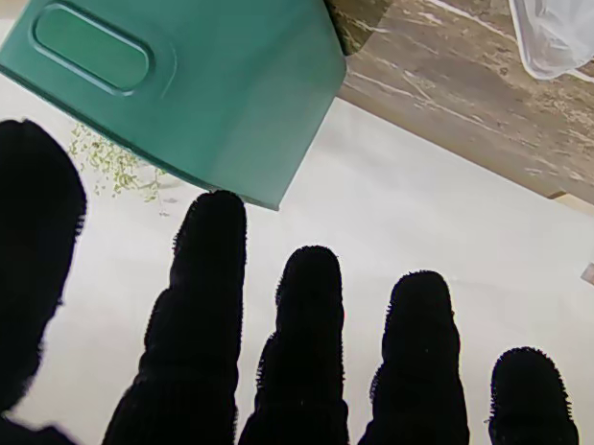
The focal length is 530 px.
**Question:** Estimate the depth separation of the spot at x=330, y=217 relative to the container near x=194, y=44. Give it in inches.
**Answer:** 14.6 inches

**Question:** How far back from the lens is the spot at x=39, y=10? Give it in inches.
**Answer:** 11.3 inches

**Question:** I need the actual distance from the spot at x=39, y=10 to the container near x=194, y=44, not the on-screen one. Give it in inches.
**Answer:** 3.8 inches

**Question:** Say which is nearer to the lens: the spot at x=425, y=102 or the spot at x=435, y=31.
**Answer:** the spot at x=435, y=31

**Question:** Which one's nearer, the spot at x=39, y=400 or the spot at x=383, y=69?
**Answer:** the spot at x=383, y=69

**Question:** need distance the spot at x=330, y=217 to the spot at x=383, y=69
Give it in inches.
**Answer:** 9.5 inches

